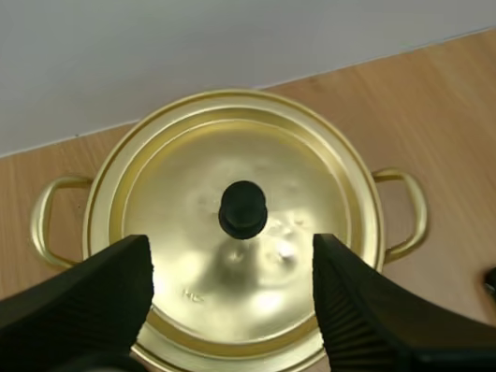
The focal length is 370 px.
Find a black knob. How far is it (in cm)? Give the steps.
Pixel: (241, 214)
Endpoints: (243, 181), (243, 238)
Span in pixels = 238 − 181 = 57 px
True span ≈ 3.0 cm
Distance = focal length × true span ÷ span in pixels = 370 × 3.0 ÷ 57 = 19.5 cm
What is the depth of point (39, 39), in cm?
20.0
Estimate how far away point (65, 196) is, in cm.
27.3
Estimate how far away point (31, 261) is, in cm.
25.3
